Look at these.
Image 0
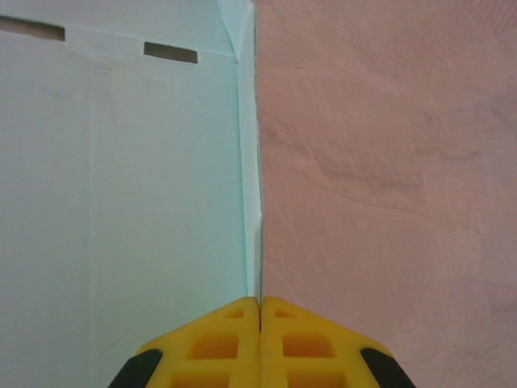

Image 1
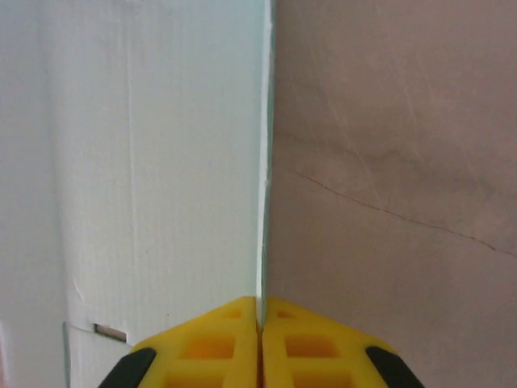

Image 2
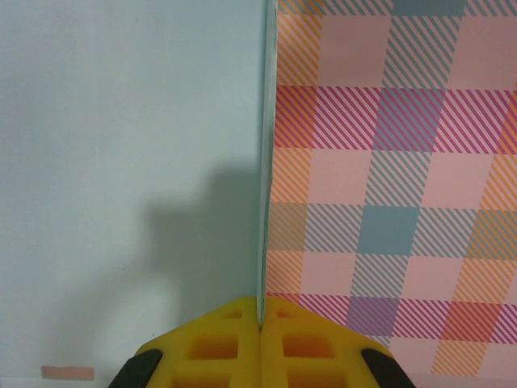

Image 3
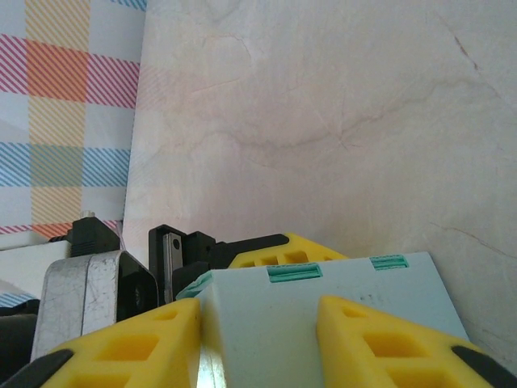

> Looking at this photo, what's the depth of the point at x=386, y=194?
0.156 m
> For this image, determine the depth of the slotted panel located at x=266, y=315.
0.091 m
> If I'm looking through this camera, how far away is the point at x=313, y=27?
0.195 m
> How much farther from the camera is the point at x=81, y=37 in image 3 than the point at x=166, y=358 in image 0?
0.465 m
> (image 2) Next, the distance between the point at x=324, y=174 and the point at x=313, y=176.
0.018 m
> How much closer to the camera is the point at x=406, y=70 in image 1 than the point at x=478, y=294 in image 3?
0.031 m
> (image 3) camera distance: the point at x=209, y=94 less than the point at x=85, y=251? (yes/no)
no
